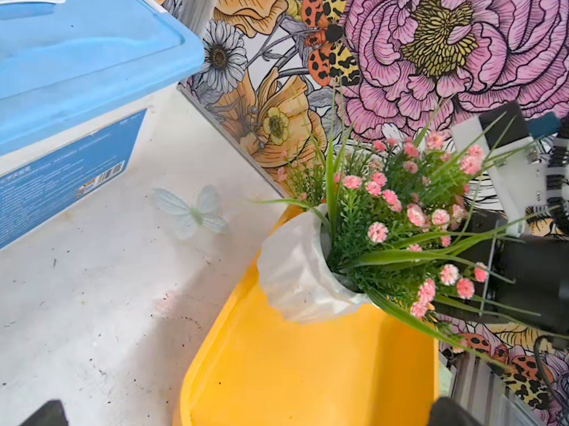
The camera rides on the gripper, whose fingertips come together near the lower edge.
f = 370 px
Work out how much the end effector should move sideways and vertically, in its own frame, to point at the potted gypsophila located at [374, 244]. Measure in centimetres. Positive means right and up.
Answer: 7.7, -3.2
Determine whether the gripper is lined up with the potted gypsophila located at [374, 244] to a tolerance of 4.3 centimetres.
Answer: nope
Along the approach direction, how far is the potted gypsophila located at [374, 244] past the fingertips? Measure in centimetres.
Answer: 13.6
